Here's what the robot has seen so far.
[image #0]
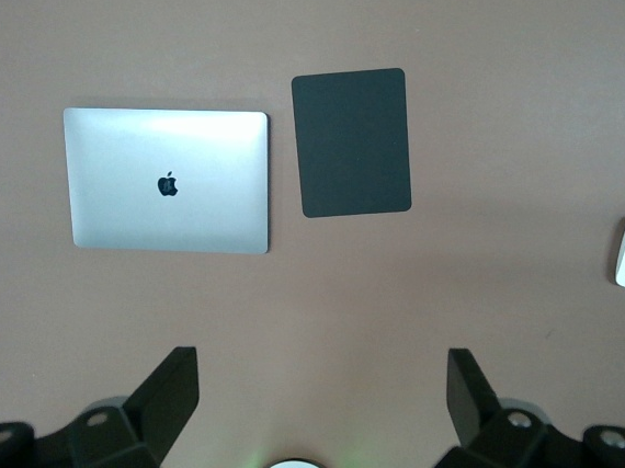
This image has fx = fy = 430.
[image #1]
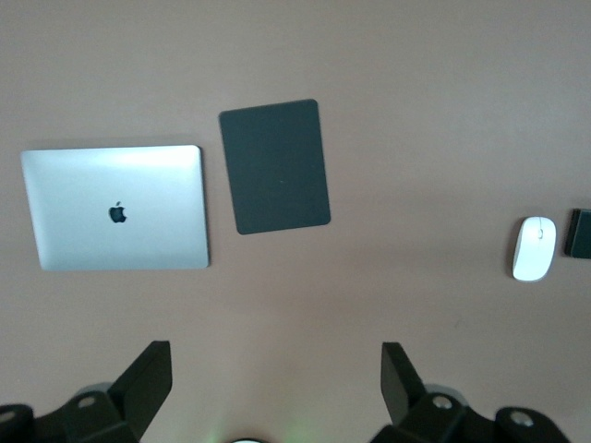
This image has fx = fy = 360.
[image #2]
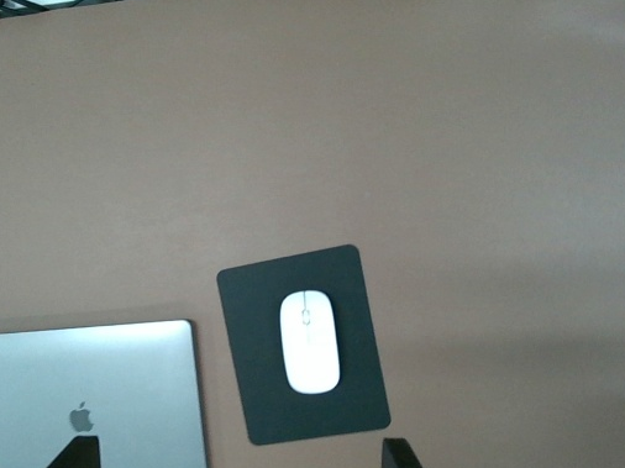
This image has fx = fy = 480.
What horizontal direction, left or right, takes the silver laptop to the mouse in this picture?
right
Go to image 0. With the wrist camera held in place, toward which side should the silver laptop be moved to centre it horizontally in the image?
right
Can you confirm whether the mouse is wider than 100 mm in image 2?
No.
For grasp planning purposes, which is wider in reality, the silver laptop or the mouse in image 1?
silver laptop
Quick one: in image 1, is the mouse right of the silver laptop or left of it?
right
